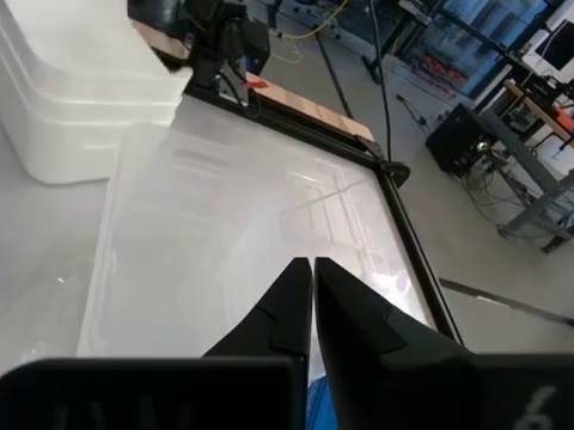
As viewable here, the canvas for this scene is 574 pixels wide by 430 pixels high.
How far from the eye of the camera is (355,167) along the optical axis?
711mm

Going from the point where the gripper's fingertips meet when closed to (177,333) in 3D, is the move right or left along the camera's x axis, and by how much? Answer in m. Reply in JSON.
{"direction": "left", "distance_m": 0.103}

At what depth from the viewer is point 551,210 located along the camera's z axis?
3218mm

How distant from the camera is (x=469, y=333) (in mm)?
1900

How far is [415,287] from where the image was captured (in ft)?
1.799

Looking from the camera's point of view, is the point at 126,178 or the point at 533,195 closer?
the point at 126,178

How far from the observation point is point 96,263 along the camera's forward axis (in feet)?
1.107

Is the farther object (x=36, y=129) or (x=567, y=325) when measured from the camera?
(x=567, y=325)

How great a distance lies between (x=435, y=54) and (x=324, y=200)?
4.635 meters

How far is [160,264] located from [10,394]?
350 mm

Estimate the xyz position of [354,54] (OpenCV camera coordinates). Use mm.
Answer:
(773, -1846, 4455)

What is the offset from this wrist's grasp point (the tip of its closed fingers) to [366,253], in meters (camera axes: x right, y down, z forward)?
(0.101, 0.036, 0.436)

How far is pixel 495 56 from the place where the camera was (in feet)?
14.341

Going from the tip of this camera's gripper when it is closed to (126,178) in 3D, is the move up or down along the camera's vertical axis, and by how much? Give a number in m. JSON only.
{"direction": "up", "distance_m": 0.058}

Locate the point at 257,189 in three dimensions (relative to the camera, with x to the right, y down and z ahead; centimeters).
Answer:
(-4.0, -3.5, 52.6)

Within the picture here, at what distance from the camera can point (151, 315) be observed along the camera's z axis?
1.081 ft

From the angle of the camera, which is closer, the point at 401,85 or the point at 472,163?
the point at 472,163

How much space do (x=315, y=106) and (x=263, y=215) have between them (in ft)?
1.281

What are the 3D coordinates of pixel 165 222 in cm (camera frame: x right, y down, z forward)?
(-12.7, 0.8, 40.7)

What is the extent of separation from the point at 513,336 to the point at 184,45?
2.180 m

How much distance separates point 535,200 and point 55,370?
12.041 ft

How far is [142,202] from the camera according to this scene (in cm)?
41.2

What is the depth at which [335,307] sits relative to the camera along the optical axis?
8.0 cm

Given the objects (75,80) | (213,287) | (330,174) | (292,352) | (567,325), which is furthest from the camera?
(567,325)

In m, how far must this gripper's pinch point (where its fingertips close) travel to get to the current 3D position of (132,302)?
0.268

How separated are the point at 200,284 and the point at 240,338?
0.326 metres

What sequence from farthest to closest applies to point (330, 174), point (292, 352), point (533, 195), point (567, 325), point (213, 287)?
1. point (533, 195)
2. point (567, 325)
3. point (330, 174)
4. point (213, 287)
5. point (292, 352)
